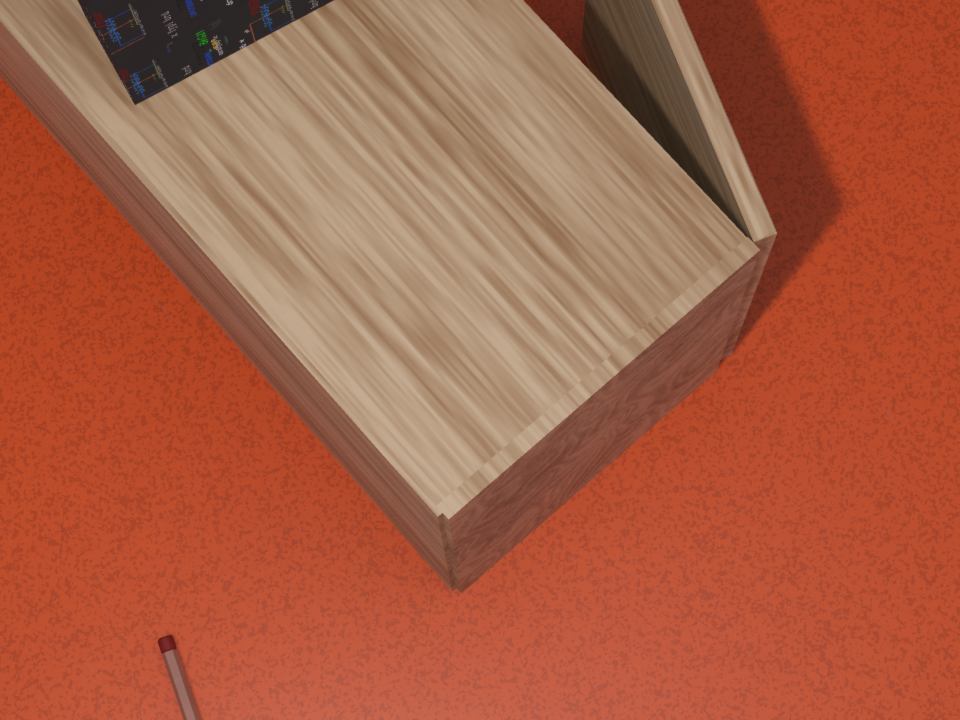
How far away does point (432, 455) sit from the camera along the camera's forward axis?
50.38 inches

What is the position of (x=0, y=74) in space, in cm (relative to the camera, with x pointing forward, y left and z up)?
(162.9, 32.9, 19.6)

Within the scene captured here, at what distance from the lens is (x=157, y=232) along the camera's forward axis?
1.475 meters

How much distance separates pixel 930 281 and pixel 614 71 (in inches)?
10.30

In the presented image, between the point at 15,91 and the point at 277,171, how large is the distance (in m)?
0.378

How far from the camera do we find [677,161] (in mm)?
1441

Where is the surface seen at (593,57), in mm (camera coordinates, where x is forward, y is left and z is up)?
(1603, -77, 204)

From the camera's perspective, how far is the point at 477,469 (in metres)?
1.277

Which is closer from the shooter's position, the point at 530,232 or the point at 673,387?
the point at 530,232

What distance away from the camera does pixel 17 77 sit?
152.4cm

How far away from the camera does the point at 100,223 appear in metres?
1.620

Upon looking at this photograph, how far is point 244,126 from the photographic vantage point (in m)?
1.324

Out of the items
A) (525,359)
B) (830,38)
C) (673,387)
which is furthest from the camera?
(830,38)

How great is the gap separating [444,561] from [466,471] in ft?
0.571

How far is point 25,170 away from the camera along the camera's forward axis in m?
1.630

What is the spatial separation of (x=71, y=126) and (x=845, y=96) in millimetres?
535

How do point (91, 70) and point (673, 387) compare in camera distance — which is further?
point (673, 387)

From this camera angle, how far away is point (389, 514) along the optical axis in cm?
153.5

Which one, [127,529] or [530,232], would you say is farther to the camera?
[127,529]

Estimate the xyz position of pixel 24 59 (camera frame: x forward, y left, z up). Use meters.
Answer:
(1.386, 0.266, 0.175)

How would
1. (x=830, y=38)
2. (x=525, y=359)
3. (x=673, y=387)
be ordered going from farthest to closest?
(x=830, y=38) > (x=673, y=387) > (x=525, y=359)

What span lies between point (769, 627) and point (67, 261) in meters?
0.531

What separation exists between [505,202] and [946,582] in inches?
17.52
